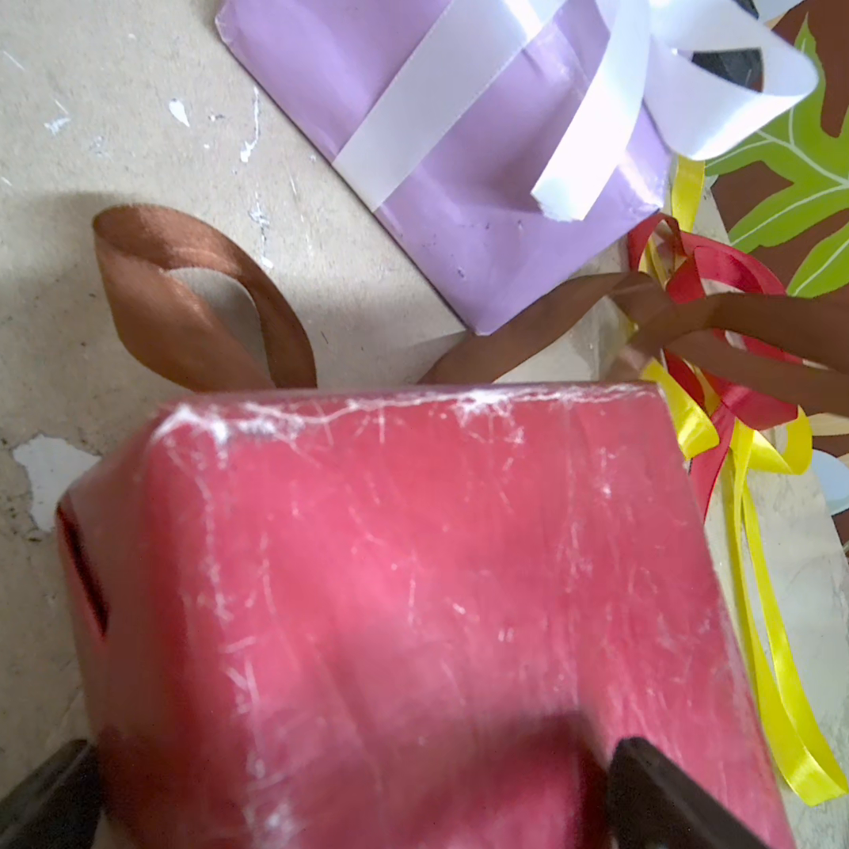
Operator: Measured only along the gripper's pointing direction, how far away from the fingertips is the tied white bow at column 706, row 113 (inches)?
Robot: 4.6 inches or so.
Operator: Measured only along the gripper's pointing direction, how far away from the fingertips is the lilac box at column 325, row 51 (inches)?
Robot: 5.4 inches or so.
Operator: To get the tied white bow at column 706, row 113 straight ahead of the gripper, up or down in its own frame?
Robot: Move the gripper up.
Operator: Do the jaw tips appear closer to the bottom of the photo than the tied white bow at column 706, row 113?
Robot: Yes.
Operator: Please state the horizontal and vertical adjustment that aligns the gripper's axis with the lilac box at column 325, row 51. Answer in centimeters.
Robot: It's 1.1 centimeters to the left and 12.2 centimeters up in the gripper's frame.
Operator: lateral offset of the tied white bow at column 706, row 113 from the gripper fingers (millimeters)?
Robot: From here, 99 millimeters to the right.
